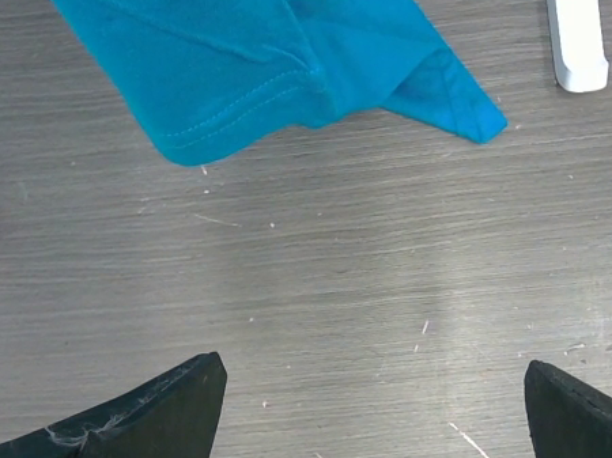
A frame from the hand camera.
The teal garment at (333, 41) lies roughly 11.7 inches from the fingertips.
